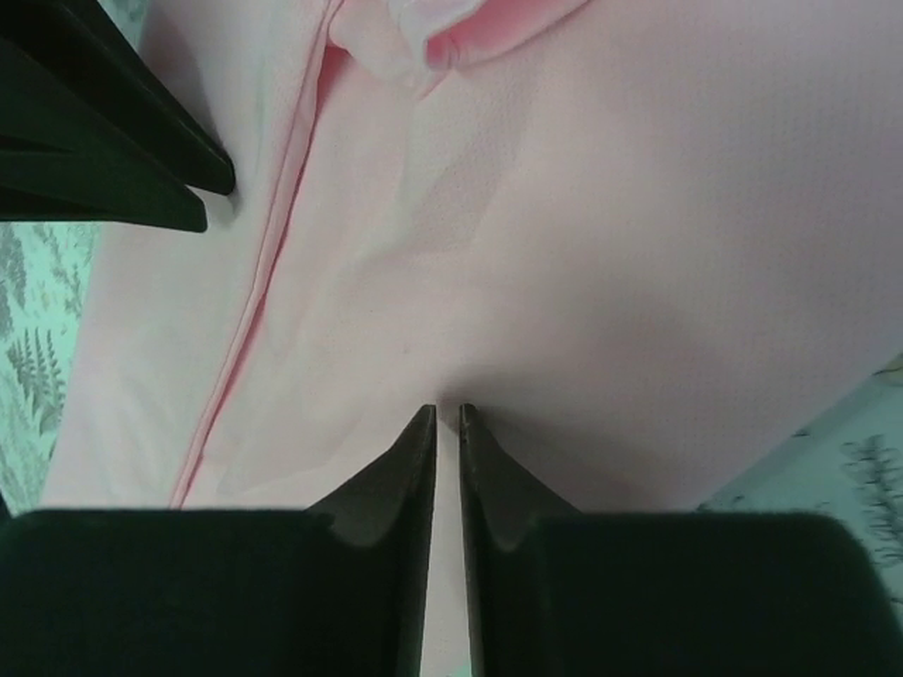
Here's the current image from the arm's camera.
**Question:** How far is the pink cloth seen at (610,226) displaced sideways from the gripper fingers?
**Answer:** 1.4 inches right

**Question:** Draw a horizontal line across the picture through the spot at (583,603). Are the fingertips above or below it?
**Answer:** above

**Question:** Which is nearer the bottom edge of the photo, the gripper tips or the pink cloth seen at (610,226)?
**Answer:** the gripper tips

